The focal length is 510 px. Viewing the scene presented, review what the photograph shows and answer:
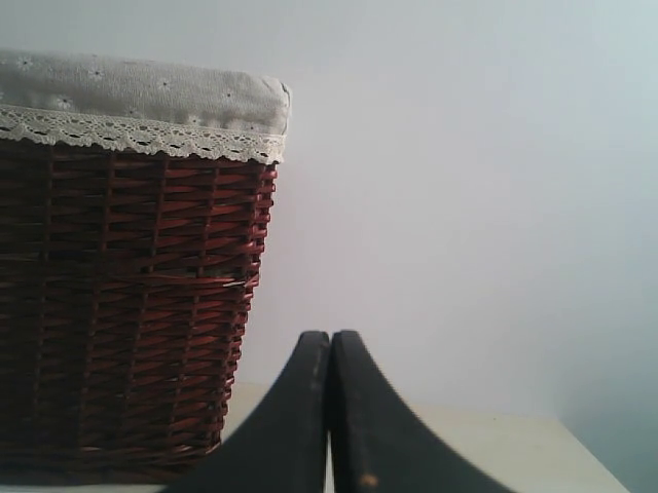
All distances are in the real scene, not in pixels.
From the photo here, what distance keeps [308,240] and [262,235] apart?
0.211 meters

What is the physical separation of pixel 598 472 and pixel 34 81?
0.718 m

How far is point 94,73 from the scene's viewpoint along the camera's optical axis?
0.375 meters

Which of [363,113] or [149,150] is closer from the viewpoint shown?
[149,150]

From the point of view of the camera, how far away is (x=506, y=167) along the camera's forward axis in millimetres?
651

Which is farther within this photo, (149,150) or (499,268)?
(499,268)

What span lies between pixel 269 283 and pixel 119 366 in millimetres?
257

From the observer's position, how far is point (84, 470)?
17.95 inches

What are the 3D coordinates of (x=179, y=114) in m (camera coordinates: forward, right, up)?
(0.396, -0.115, 0.088)

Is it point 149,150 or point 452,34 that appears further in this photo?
point 452,34

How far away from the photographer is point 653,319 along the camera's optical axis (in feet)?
2.321

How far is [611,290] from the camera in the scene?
2.279ft

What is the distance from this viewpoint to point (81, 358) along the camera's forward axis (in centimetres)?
43.1

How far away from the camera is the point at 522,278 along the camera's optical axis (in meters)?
0.686

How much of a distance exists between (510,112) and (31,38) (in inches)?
22.71

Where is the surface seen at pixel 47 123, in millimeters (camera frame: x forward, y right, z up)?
(379, -207, 76)

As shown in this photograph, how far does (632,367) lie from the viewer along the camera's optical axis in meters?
0.722

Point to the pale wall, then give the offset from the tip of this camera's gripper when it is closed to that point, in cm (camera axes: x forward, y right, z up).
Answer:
(463, 205), offset (54.0, 17.7, 5.9)
